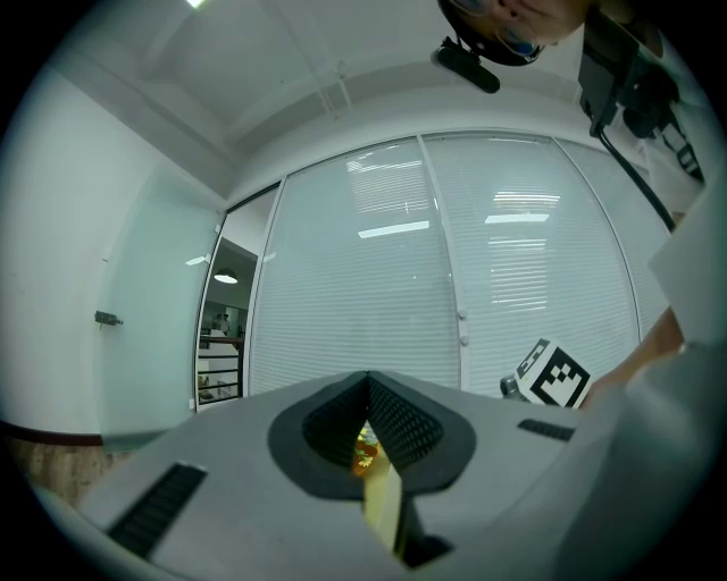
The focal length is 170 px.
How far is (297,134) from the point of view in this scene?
1.322 meters

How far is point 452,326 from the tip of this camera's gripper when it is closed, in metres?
0.567

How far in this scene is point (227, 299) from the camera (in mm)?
3265

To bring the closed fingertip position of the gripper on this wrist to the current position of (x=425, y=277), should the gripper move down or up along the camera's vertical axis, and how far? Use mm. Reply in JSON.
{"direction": "up", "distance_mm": 96}

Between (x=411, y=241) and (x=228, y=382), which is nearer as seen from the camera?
(x=411, y=241)

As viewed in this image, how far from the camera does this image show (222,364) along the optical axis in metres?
1.442

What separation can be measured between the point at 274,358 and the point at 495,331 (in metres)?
0.981

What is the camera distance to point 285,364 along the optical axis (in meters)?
0.736

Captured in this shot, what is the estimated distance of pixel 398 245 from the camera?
28.30 inches

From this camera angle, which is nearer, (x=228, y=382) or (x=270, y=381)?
(x=270, y=381)

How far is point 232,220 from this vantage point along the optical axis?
4.923ft

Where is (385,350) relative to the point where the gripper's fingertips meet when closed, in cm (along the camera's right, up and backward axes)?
(6.7, -18.3, -51.7)

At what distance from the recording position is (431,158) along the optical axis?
2.630 feet

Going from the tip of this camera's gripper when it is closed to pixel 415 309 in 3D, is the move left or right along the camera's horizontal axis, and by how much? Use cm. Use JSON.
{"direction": "right", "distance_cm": 17.9}

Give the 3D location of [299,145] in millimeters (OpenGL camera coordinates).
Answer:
(-596, 1278, -1212)

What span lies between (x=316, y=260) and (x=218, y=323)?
3702 mm

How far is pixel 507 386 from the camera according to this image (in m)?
0.149

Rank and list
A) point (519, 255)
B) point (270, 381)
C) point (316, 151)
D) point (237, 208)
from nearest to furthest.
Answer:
1. point (519, 255)
2. point (270, 381)
3. point (316, 151)
4. point (237, 208)

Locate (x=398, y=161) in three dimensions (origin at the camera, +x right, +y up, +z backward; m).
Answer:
(0.185, 0.732, -0.848)

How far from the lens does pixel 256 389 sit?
29.68 inches

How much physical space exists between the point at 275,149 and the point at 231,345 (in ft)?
7.445

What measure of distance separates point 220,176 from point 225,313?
303.2cm

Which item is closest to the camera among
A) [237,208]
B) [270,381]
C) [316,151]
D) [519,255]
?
[519,255]

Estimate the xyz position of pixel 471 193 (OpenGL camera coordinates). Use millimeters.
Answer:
(508, 456, -684)

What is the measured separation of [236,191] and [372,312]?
6.050ft

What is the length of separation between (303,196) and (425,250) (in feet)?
2.759

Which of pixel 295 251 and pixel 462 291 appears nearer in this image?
pixel 462 291
